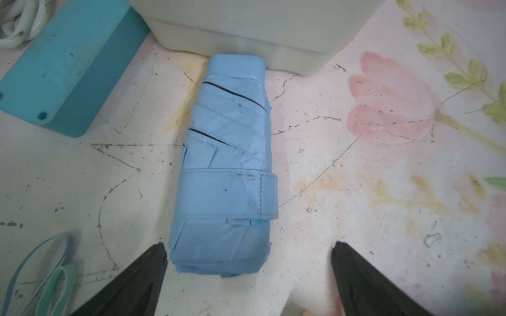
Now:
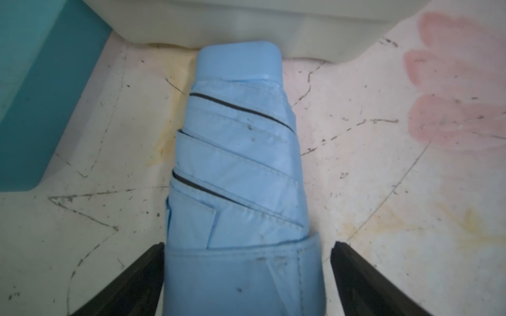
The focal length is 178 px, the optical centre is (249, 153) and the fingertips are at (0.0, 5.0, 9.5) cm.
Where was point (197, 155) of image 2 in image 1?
[206, 117]
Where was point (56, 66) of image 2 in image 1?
[112, 53]
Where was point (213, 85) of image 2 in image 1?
[219, 78]
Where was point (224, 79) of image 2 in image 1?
[227, 75]
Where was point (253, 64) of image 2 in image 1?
[246, 68]
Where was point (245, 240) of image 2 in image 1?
[231, 165]
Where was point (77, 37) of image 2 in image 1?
[127, 36]
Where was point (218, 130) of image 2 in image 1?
[220, 104]
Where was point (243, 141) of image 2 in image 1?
[235, 112]
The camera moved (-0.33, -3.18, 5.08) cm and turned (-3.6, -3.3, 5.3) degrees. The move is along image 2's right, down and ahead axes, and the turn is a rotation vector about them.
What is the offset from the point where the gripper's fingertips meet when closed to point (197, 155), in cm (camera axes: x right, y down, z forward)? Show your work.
In image 1: (206, 117)
Lens distortion: small, but non-square pixels can throw off triangulation
Depth ~ 8.2 cm
Right of the camera = (x - centre x) * depth / focal length = (197 - 249) * 8.2 / 178 = -2.4 cm
Down from the camera = (y - centre y) * depth / focal length = (155 - 153) * 8.2 / 178 = 0.1 cm
From the fingertips = (right, down, depth) - fingertips = (-2.4, 0.1, 8.2) - (0.0, 5.0, 9.5) = (-2.4, -4.9, -1.3) cm
Between the fingers? no
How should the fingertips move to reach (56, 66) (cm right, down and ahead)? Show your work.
In image 1: (112, 53)
Lens distortion: small
Without the rotation = (112, 53) rotated by (3.6, 3.3, -5.3) degrees = (114, 55)
Shift in x = 114 - 56 = 58 px
Pixels from centre = 114 - 249 = -135 px
Depth = (focal length * move right - pixels from centre * move ahead) / shift = (178 * (-0.33) - (-135) * 5.08) / 58 = (-58.74 - (-685.8)) / 58 = 627.06 / 58 = 10.8 cm
Right of the camera ~ -11.8 cm
Down from the camera ~ -5.0 cm
From the fingertips = (right, down, depth) - fingertips = (-11.8, -5.0, 10.8) - (0.0, 5.0, 9.5) = (-11.8, -10.0, 1.3) cm
Between the fingers? no
